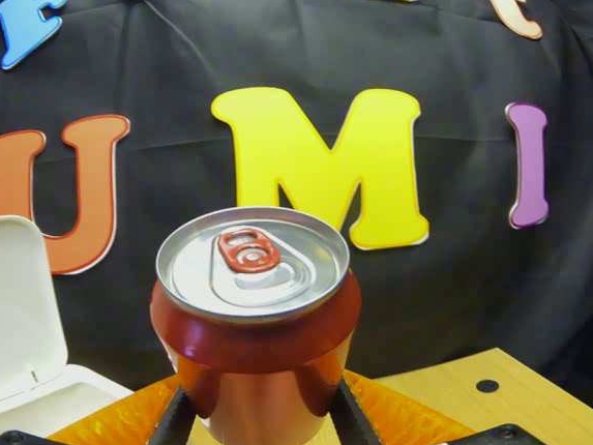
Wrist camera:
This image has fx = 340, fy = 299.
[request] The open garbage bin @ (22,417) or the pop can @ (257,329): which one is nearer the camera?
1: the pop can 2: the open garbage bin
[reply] 1
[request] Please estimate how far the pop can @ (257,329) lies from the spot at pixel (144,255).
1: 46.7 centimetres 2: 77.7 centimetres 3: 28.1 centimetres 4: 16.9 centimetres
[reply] 1
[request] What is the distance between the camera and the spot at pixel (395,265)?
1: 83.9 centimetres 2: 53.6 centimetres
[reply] 2
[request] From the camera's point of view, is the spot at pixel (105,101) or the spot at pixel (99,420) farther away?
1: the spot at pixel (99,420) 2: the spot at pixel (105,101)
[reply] 2
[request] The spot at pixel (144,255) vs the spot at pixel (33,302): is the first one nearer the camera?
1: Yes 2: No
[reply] 2
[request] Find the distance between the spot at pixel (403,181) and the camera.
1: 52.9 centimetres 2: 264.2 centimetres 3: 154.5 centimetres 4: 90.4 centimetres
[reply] 1
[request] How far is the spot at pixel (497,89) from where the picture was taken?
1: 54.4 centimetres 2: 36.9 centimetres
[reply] 1
